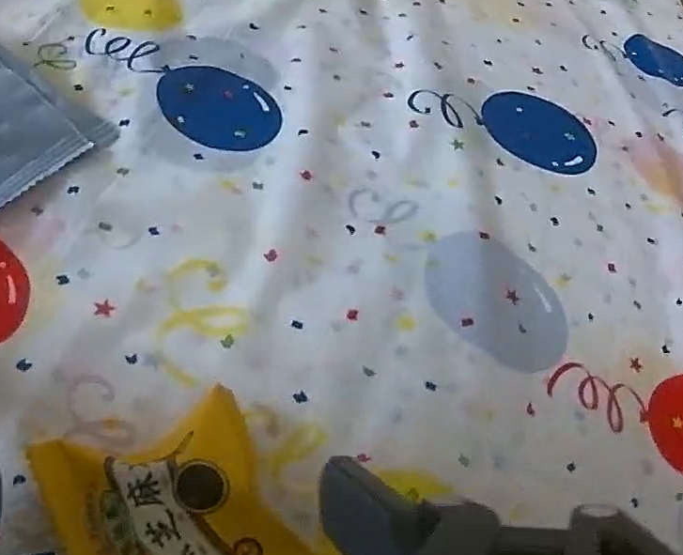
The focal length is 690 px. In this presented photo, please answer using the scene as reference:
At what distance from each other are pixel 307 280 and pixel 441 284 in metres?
0.039

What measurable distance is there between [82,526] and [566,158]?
0.204 meters

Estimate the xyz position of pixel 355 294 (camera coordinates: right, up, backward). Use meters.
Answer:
(0.004, -0.005, -0.191)

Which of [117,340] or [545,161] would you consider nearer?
[117,340]

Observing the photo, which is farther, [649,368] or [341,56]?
[341,56]

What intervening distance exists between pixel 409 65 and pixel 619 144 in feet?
0.297

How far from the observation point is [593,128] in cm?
26.4

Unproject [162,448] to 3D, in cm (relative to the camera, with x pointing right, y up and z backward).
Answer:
(-3.9, -3.8, -14.8)

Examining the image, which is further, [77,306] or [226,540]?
[77,306]

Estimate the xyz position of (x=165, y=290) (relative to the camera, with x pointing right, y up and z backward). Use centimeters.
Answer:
(-4.5, -0.3, -17.7)

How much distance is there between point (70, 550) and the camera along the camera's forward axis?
125mm

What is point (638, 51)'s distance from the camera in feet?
1.025

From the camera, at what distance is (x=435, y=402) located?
0.588 ft

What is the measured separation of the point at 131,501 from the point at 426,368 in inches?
3.42

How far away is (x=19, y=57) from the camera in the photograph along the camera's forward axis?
7.76 inches

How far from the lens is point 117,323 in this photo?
0.169 m

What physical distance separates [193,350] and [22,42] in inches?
5.29

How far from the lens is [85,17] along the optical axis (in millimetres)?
232

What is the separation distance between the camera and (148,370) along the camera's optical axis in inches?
6.47

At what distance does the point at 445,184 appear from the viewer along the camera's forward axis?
224mm

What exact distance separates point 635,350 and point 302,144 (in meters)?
0.123

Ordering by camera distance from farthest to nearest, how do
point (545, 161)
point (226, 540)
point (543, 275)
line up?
point (545, 161) → point (543, 275) → point (226, 540)

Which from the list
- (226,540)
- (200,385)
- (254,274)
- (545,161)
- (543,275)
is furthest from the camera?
(545,161)
